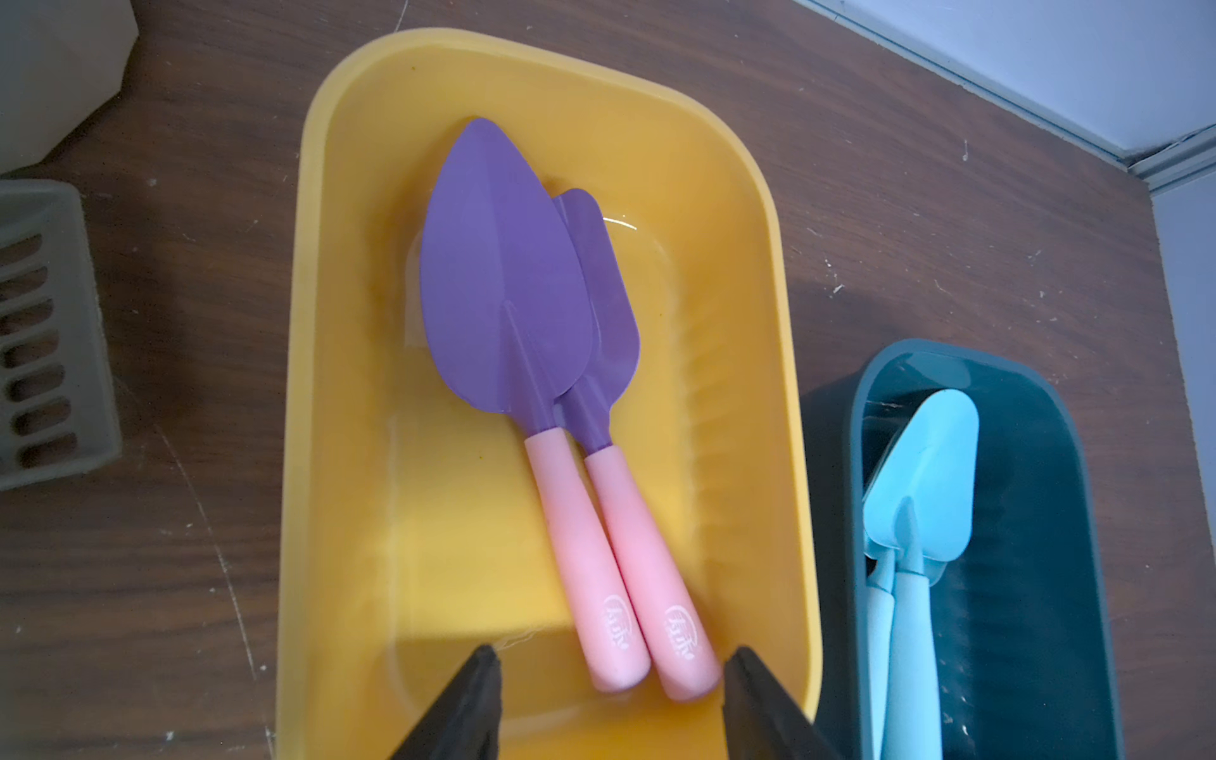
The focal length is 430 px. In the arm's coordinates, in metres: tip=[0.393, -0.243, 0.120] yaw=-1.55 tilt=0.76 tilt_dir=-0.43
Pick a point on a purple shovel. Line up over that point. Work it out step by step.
Purple shovel: at (681, 653)
Going straight down, the gripper lands at: (522, 565)
Gap right in the image ≈ 0.050 m
Gap up in the image ≈ -0.025 m
Image right, in the arm's axes = (cos(yaw), sin(yaw)) = (cos(-1.55), sin(-1.55)) = (0.021, -1.000)
Image up, in the arm's axes = (-sin(yaw), cos(yaw)) = (1.000, 0.021)
Move = gap right × image right + gap up × image up = 0.050 × (0.021, -1.000) + (-0.025) × (1.000, 0.021) = (-0.024, -0.051) m
New position = tip + move = (0.393, -0.243) + (-0.024, -0.051) = (0.369, -0.294) m
Length of the move = √((-0.024)² + (-0.051)²) = 0.056 m
Lined up before moving (within 0.02 m)? 0.056 ≥ 0.02, so no
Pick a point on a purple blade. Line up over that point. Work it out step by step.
Purple blade: at (508, 323)
Going straight down, the gripper lands at: (522, 565)
Gap right in the image ≈ -0.014 m
Gap up in the image ≈ 0.092 m
Image right, in the arm's axes = (cos(yaw), sin(yaw)) = (cos(-1.55), sin(-1.55)) = (0.021, -1.000)
Image up, in the arm's axes = (-sin(yaw), cos(yaw)) = (1.000, 0.021)
Move = gap right × image right + gap up × image up = -0.014 × (0.021, -1.000) + 0.092 × (1.000, 0.021) = (0.092, 0.016) m
New position = tip + move = (0.393, -0.243) + (0.092, 0.016) = (0.485, -0.227) m
Length of the move = √(0.092² + 0.016²) = 0.093 m
Lined up before moving (within 0.02 m)? 0.093 ≥ 0.02, so no
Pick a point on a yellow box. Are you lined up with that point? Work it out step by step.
Yellow box: at (420, 574)
Going straight down, the gripper lands at: (522, 565)
Gap right in the image ≈ -0.041 m
Gap up in the image ≈ 0.000 m
Image right, in the arm's axes = (cos(yaw), sin(yaw)) = (cos(-1.55), sin(-1.55)) = (0.021, -1.000)
Image up, in the arm's axes = (-sin(yaw), cos(yaw)) = (1.000, 0.021)
Move = gap right × image right + gap up × image up = -0.041 × (0.021, -1.000) + 0.000 × (1.000, 0.021) = (-0.001, 0.041) m
New position = tip + move = (0.393, -0.243) + (-0.001, 0.041) = (0.392, -0.202) m
Length of the move = √((-0.001)² + 0.041²) = 0.041 m
Lined up (within 0.02 m)? 0.041 ≥ 0.02, so no
